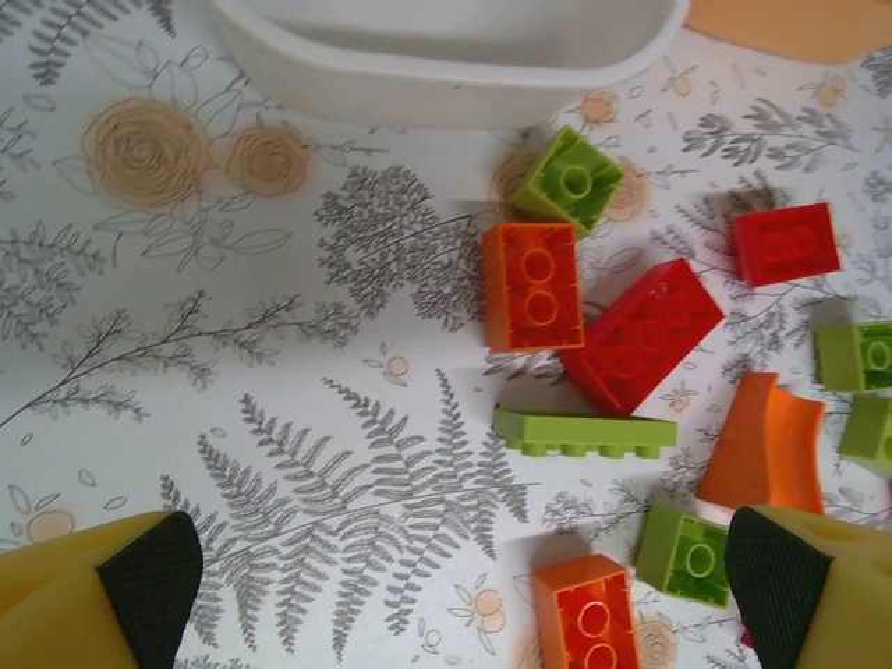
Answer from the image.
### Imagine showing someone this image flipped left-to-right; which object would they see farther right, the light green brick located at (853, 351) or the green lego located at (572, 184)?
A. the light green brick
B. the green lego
B

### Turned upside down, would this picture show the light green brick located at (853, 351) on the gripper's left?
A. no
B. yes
B

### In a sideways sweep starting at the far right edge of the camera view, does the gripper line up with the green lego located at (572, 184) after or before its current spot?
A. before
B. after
A

